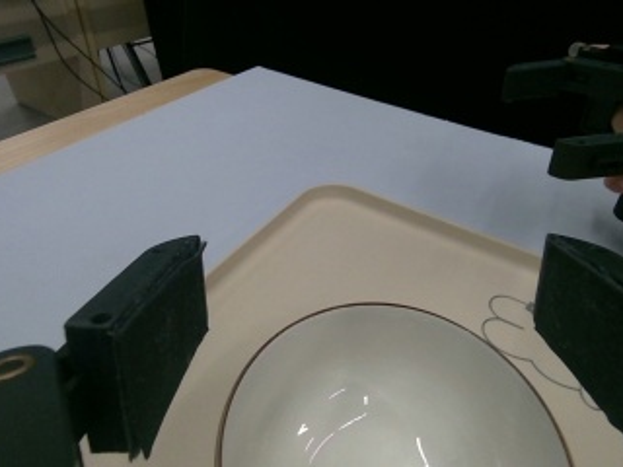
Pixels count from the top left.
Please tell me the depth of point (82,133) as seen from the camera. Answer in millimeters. about 449mm
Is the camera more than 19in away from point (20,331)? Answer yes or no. no
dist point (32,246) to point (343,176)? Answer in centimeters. about 24.4cm
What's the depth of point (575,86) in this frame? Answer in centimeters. about 28.5cm
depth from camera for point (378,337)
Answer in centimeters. about 18.2cm
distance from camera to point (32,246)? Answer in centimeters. about 29.2cm
